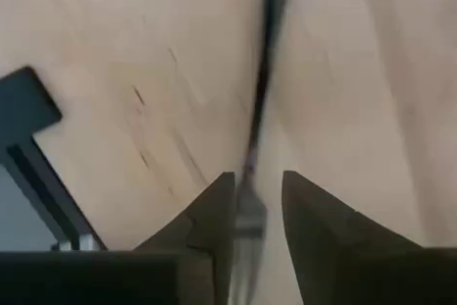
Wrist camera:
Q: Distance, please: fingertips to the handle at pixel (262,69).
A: 4.5 cm
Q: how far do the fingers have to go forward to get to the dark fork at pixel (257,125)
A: 3.0 cm
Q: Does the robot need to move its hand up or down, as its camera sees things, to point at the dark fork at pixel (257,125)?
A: up
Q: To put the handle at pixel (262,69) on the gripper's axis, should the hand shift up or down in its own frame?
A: up
